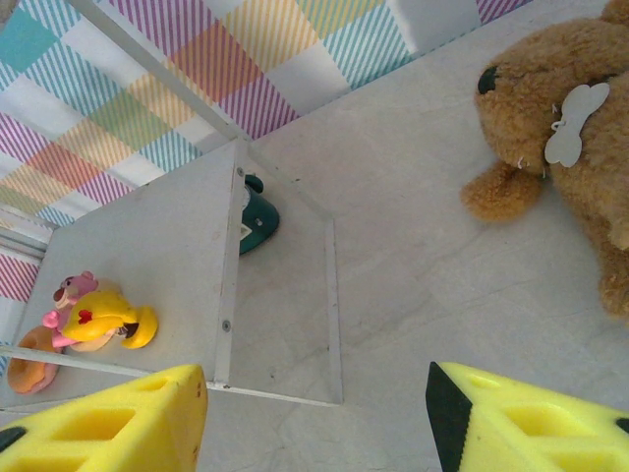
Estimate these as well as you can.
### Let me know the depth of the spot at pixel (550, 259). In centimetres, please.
31.1

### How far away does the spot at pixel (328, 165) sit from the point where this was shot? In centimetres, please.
49.0

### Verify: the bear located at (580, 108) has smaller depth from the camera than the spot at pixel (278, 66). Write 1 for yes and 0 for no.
1

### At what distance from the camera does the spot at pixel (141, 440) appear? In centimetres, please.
6.1

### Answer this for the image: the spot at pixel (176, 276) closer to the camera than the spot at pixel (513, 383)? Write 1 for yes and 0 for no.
0

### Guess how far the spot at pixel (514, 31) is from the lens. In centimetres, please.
42.3

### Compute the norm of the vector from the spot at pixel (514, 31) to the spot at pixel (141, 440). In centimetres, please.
51.2

